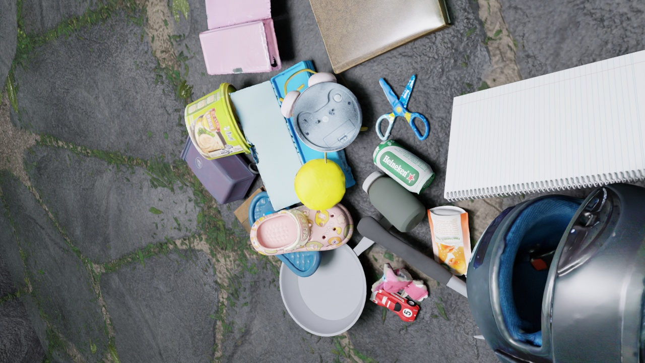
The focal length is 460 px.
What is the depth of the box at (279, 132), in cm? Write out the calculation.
Edges: (303, 60), (348, 187)
Actual size ~ 25.6 cm
Size in pixels = sqrt((348 - 303)**2 + (187 - 60)**2) = 135 px
Depth = focal length * actual size / size in pixels = 460 * 25.6 / 135 = 87.2 cm
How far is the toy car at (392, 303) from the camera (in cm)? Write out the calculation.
Edges: (373, 292), (415, 318)
Actual size ~ 9.4 cm
Size in pixels = sqrt((415 - 373)**2 + (318 - 292)**2) = 49 px
Depth = focal length * actual size / size in pixels = 460 * 9.4 / 49 = 88.2 cm
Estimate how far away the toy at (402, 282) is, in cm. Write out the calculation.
Edges: (371, 288), (428, 290)
Actual size ~ 10.3 cm
Size in pixels = sqrt((428 - 371)**2 + (290 - 288)**2) = 57 px
Depth = focal length * actual size / size in pixels = 460 * 10.3 / 57 = 83.1 cm
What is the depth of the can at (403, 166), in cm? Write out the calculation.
Edges: (377, 146), (429, 185)
Actual size ~ 10.9 cm
Size in pixels = sqrt((429 - 377)**2 + (185 - 146)**2) = 65 px
Depth = focal length * actual size / size in pixels = 460 * 10.9 / 65 = 77.1 cm
